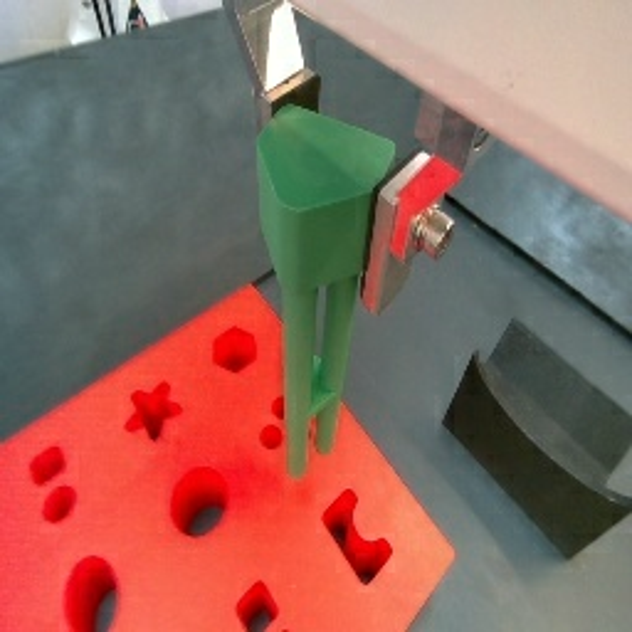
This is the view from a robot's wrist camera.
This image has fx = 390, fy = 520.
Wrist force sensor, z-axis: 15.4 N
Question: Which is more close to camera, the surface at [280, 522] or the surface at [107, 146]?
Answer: The surface at [280, 522], it seems.

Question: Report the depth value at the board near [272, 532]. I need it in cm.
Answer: I'd estimate 24.3 centimetres.

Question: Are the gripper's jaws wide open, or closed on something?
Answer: Closed on a green piece

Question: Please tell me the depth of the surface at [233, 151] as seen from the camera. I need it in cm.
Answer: Roughly 40.2 centimetres.

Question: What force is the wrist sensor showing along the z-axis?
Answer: 15.4 N

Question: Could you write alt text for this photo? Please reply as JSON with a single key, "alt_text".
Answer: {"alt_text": "A robot gripper holds a green pronged piece above a red board with variously shaped holes, with a dark curved block on the grey surface nearby."}

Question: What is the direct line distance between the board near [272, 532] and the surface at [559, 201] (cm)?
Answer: The distance is about 43.6 centimetres.

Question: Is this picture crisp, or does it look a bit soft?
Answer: It looks a bit soft and low in resolution, though the main shapes are easy to make out.

